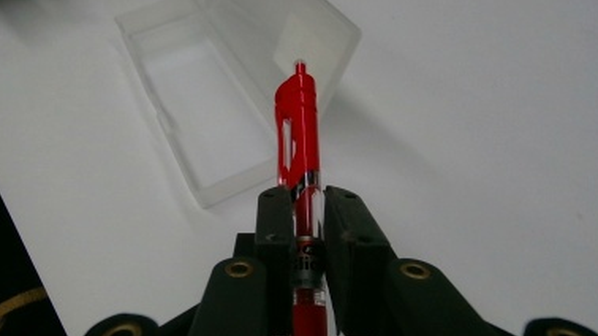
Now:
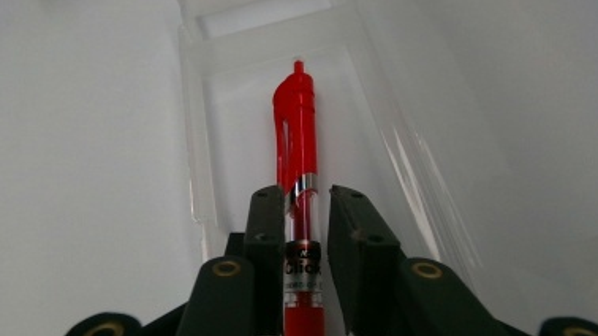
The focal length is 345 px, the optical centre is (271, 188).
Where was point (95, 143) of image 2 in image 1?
[83, 96]
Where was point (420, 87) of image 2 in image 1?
[242, 45]
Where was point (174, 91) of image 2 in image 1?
[123, 68]
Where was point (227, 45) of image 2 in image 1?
[147, 45]
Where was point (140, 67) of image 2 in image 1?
[100, 62]
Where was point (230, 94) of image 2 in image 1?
[153, 63]
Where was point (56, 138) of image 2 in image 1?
[58, 100]
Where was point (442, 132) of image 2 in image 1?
[254, 58]
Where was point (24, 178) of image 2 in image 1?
[44, 119]
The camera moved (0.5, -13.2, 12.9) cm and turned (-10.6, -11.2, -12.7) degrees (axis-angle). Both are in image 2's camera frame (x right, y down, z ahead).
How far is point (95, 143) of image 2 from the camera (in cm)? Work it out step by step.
Same point in image 1: (83, 96)
Lens distortion: small
Without the rotation = (83, 96) rotated by (10.6, 11.2, 12.7) degrees = (183, 1)
Shift in y = 1 - 143 = -142 px
Pixels from centre = 1 - 188 = -187 px
Depth = (focal length * move down - pixels from centre * move ahead) / shift = (345 * (-13.2) - (-187) * 12.9) / (-142) = (-4554 - (-2412.3)) / (-142) = -2141.7 / (-142) = 15.1 cm
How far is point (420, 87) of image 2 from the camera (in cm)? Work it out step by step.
Same point in image 1: (242, 45)
Lens distortion: small
Without the rotation = (242, 45) rotated by (10.6, 11.2, 12.7) degrees = (354, -35)
Shift in y = -35 - 87 = -122 px
Pixels from centre = -35 - 188 = -223 px
Depth = (focal length * move down - pixels from centre * move ahead) / shift = (345 * (-13.2) - (-223) * 12.9) / (-122) = (-4554 - (-2876.7)) / (-122) = -1677.3 / (-122) = 13.7 cm
